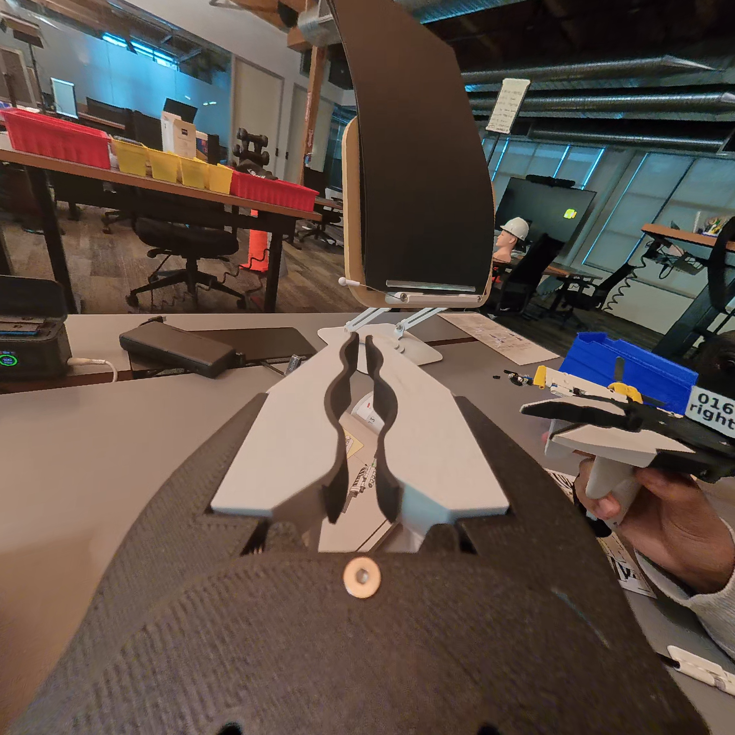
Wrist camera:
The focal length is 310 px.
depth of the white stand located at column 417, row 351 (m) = 0.63
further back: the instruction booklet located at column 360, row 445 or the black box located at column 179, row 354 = black box
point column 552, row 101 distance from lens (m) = 4.54
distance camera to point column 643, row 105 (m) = 3.96
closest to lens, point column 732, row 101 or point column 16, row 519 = point column 16, row 519
